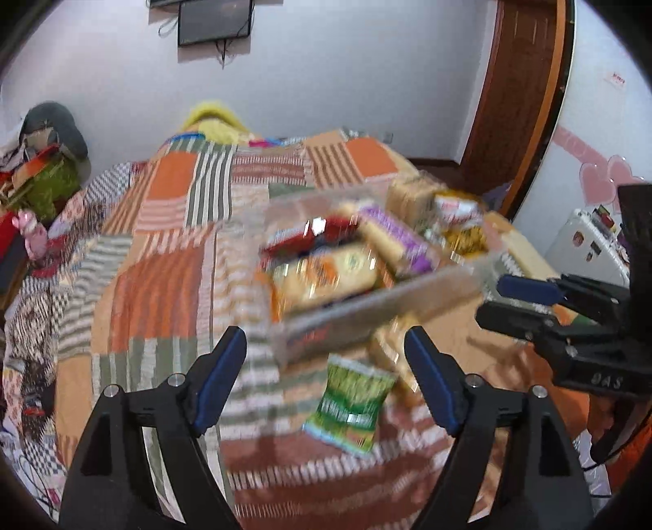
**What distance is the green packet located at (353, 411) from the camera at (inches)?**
6.5 inches.

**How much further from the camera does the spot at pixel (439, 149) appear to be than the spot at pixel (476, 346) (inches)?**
69.5 inches.

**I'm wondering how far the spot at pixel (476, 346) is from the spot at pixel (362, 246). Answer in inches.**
6.3 inches.

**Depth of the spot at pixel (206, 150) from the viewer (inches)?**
23.7 inches.

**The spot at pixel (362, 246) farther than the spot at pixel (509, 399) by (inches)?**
5.8 inches.

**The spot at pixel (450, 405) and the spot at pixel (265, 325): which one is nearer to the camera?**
The spot at pixel (450, 405).

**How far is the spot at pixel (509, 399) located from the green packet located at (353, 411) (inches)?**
5.2 inches.

